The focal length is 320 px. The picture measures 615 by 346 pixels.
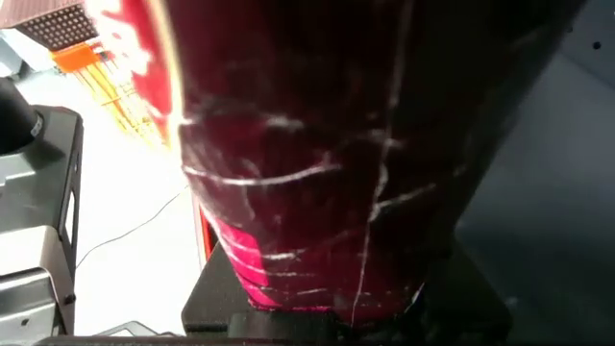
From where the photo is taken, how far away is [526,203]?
200mm

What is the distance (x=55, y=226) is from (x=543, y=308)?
0.448 metres

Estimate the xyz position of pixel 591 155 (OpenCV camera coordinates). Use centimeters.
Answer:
(19.6, -1.2, 21.1)

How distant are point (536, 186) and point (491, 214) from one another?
39mm

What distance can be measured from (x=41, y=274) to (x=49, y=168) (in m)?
0.143

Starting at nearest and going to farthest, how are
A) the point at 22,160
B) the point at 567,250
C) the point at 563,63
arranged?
the point at 567,250
the point at 563,63
the point at 22,160

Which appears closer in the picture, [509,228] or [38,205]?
[509,228]

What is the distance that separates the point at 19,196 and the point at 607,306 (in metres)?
0.527

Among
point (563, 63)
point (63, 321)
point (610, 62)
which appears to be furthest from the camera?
point (63, 321)

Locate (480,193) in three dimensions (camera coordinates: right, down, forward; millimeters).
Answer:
(117, 14, 208)

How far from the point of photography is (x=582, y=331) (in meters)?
0.158

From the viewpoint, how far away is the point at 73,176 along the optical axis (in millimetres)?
404

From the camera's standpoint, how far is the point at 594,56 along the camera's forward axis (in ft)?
0.734

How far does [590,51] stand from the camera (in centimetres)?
22.5

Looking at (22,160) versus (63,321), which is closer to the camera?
(63,321)

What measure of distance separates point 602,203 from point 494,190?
61 mm

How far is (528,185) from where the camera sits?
0.207 metres

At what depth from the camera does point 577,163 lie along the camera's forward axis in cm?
21.0

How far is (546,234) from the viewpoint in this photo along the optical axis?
0.616 ft

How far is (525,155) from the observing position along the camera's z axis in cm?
22.0

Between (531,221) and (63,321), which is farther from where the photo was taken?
(63,321)

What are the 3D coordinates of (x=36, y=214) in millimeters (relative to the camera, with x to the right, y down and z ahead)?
(-303, 47, 353)
